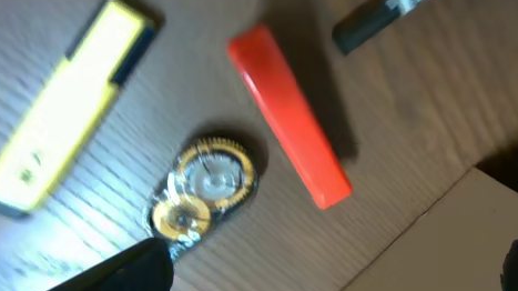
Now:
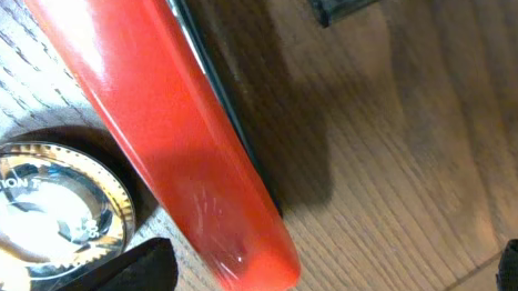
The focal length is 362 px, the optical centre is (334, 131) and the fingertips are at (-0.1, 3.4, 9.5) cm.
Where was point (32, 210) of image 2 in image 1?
[214, 171]
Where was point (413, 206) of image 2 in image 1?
[407, 150]
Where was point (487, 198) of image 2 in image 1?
[452, 138]
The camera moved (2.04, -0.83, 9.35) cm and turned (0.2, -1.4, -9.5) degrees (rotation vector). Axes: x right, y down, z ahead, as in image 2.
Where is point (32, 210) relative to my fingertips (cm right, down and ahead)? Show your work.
Same point in image 1: (214, 171)
Lens distortion: small
With the camera's turn undone = (214, 171) rotated by (-0.2, 1.4, 9.5) degrees = (219, 152)
Parallax in x = 219 - 32 = 187 px
Pixels from centre = 219 - 334 = -115 px
Depth = (focal length * move right - pixels from centre * move ahead) / parallax = (362 * 2.04 - (-115) * 9.35) / 187 = (738.48 - (-1075.25)) / 187 = 1813.73 / 187 = 9.7 cm
Right of the camera = (x - centre x) * depth / focal length = (32 - 334) * 9.7 / 362 = -8.1 cm
Down from the camera = (y - centre y) * depth / focal length = (210 - 131) * 9.7 / 362 = 2.1 cm
From the fingertips = (right, down, depth) - fingertips = (-8.1, 2.1, 9.7) - (-0.1, 3.4, 9.5) = (-8.0, -1.3, 0.2) cm
Between the fingers? no
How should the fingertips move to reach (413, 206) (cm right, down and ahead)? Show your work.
Same point in image 1: (407, 150)
Lens distortion: small
With the camera's turn undone = (407, 150) rotated by (-0.2, 1.4, 9.5) degrees = (412, 164)
Parallax in y = 164 - 206 = -42 px
Pixels from centre = 164 - 131 = 33 px
Depth = (focal length * move down - pixels from centre * move ahead) / parallax = (362 * (-0.83) - 33 * 9.35) / (-42) = (-300.46 - 308.55) / (-42) = -609.01 / (-42) = 14.5 cm
Right of the camera = (x - centre x) * depth / focal length = (413 - 334) * 14.5 / 362 = 3.2 cm
Down from the camera = (y - centre y) * depth / focal length = (206 - 131) * 14.5 / 362 = 3.0 cm
From the fingertips = (right, down, depth) - fingertips = (3.2, 3.0, 14.5) - (-0.1, 3.4, 9.5) = (3.3, -0.4, 5.0) cm
Between the fingers? no
